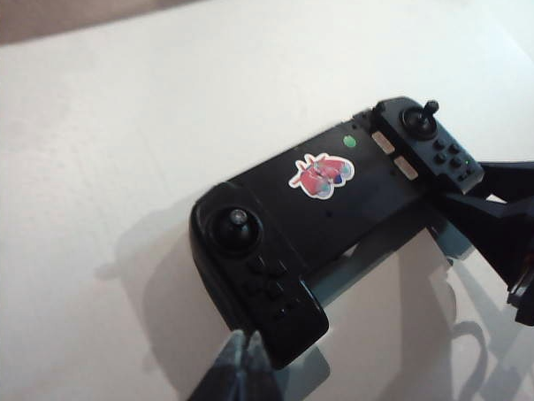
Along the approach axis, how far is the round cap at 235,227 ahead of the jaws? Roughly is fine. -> Approximately 12 centimeters.
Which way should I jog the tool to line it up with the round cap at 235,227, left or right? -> Left!
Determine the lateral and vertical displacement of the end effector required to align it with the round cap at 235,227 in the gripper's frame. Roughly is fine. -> Left 2 centimeters / down 5 centimeters.
